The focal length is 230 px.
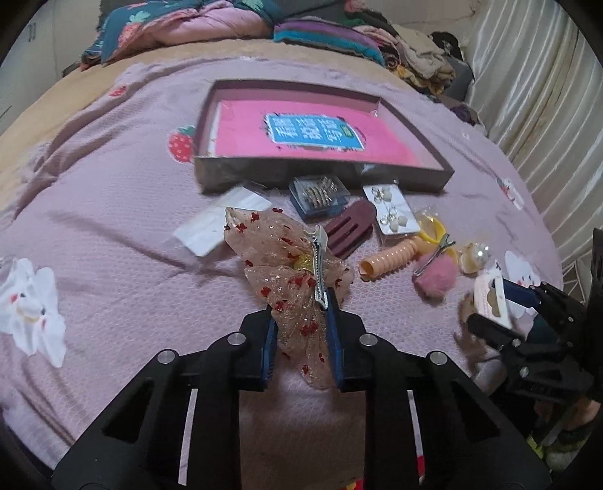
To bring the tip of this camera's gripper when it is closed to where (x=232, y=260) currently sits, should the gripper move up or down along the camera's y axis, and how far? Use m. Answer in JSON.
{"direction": "up", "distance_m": 0.021}

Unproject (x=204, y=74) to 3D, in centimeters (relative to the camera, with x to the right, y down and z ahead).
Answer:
(-19.8, -34.1, 35.8)

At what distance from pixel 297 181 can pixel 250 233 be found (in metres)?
0.081

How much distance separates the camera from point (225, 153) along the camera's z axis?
0.229m

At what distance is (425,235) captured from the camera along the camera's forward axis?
0.200 m

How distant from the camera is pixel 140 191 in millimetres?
177

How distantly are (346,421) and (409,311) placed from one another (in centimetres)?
9.8

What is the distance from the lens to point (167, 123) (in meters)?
0.238

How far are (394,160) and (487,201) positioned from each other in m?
0.190

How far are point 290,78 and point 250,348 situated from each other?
504mm

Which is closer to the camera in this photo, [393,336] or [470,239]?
[393,336]

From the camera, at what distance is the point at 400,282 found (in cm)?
17.9

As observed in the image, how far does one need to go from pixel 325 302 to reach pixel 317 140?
0.227 meters

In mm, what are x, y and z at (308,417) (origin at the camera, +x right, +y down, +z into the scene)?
(4, 104, 107)

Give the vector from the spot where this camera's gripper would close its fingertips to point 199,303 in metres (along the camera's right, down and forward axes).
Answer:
(-0.065, 0.006, 0.005)

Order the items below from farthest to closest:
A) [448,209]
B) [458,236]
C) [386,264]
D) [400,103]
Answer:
[400,103] > [448,209] > [458,236] > [386,264]

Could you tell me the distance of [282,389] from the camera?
0.115 meters

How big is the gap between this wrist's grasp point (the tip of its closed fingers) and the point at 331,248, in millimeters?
60

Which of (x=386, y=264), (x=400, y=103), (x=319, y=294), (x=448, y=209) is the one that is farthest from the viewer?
(x=400, y=103)

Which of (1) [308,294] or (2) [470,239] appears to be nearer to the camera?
(1) [308,294]

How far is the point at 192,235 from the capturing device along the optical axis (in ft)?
0.484

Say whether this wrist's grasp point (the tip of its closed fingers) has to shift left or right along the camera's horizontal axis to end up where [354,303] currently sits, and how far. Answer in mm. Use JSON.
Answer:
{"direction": "right", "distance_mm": 38}

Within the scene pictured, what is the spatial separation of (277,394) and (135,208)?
0.184 meters

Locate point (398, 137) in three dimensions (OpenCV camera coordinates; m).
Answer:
(0.163, -0.172, 0.339)

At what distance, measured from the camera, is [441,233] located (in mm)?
209

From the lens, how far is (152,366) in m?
0.058

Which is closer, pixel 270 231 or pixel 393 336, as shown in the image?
pixel 270 231
